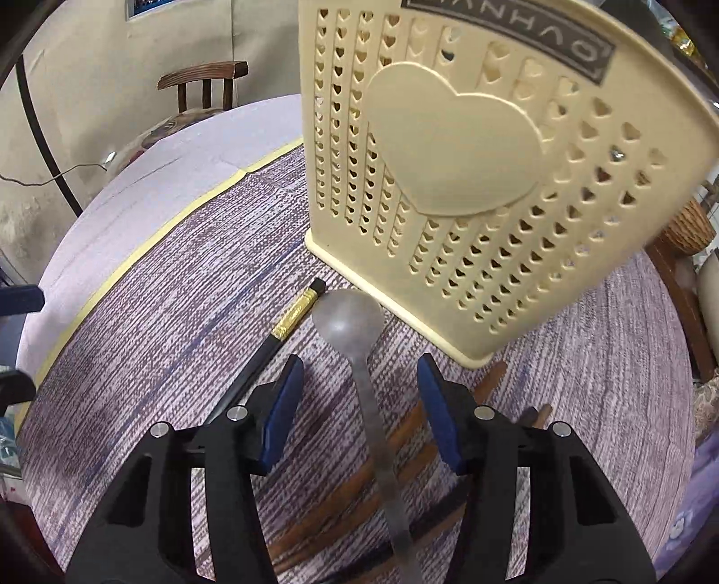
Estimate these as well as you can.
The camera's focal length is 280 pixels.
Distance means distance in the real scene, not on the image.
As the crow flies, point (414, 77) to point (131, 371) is 18.5 centimeters.
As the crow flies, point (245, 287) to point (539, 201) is 14.5 centimeters.
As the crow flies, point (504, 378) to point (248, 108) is 39.2 centimeters.
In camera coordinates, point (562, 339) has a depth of 15.4 centimeters.
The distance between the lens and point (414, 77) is 6.0 centimeters.
